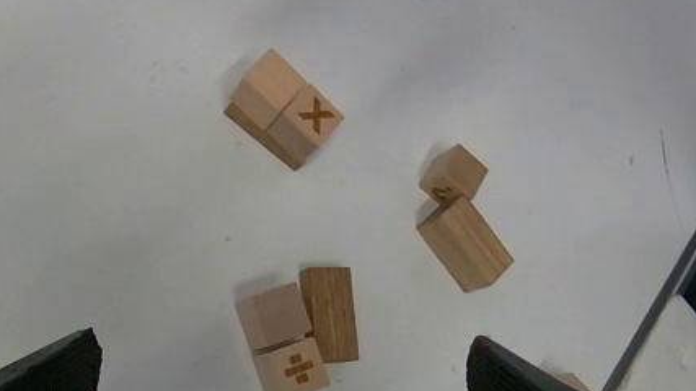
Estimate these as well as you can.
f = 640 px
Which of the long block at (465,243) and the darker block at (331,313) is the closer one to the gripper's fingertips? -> darker block
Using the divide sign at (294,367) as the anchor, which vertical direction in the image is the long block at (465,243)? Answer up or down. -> up
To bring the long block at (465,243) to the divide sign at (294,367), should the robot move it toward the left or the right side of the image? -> left
